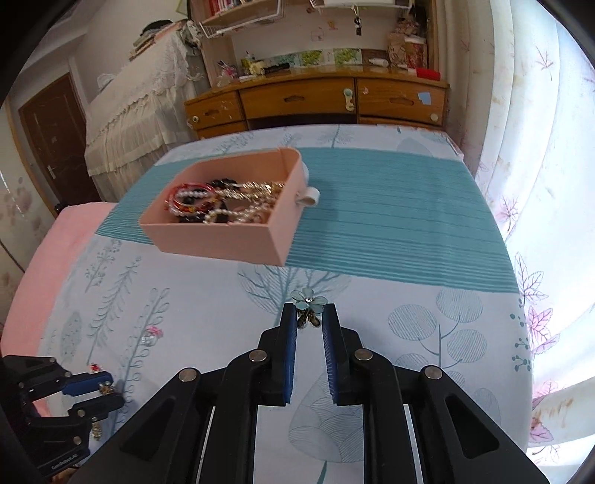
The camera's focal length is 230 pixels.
Input: Report the depth value at point (369, 164).
[A] 30.1 centimeters
[B] 50.5 centimeters
Output: A
Input: Report the depth value at point (189, 240).
[A] 21.8 centimeters
[B] 44.6 centimeters
Output: A
Input: Report the depth value at point (230, 67).
[A] 164.4 centimeters
[B] 97.0 centimeters
Output: B
Input: Report the depth value at point (270, 243).
[A] 63.6 centimeters
[B] 116.3 centimeters
[C] 19.0 centimeters
[D] 34.8 centimeters
Output: C
Input: Report the depth value at point (479, 263).
[A] 8.2 centimeters
[B] 3.9 centimeters
[C] 36.5 centimeters
[D] 17.3 centimeters
Output: D
Input: Report the depth value at point (273, 233).
[A] 18.7 centimeters
[B] 11.1 centimeters
[C] 53.1 centimeters
[D] 31.5 centimeters
Output: A
Input: Please tell me the depth of point (446, 325) as seen from the camera.
[A] 6.7 centimeters
[B] 31.9 centimeters
[C] 14.6 centimeters
[D] 3.1 centimeters
Output: C
